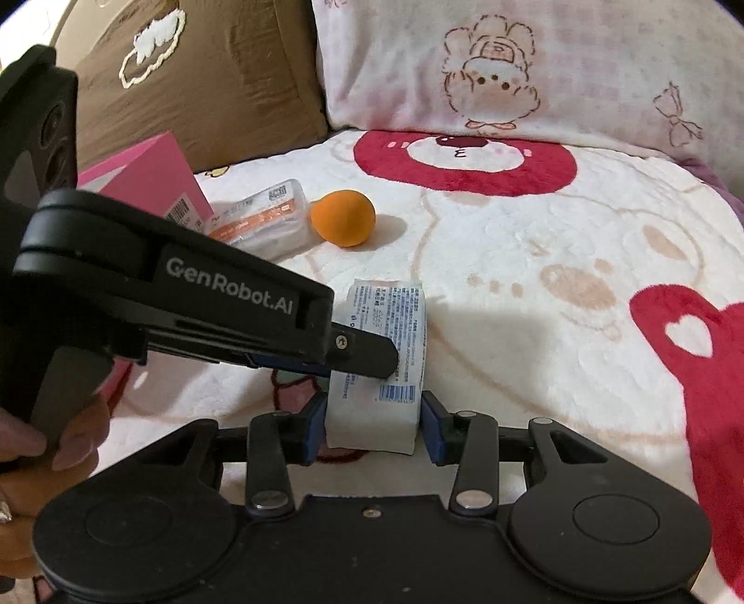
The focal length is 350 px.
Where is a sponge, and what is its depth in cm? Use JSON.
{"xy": [342, 217], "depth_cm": 21.4}
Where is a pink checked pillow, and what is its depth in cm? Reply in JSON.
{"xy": [511, 64], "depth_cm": 24.3}
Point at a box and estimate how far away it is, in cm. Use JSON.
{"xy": [264, 220], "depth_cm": 23.2}
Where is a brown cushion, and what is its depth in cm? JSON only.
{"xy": [200, 75], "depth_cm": 28.9}
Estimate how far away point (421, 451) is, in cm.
14.0
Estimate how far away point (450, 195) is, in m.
0.248
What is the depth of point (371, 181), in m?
0.281
